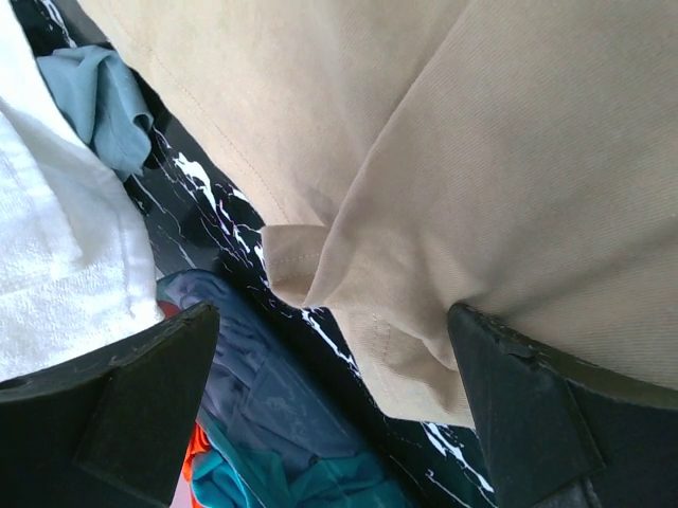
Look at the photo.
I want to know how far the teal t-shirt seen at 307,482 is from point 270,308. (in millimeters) 109 mm
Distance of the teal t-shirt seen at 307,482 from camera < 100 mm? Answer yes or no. no
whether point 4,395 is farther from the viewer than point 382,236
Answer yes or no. no
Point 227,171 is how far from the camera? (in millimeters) 196 mm
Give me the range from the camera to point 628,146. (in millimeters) 85 mm
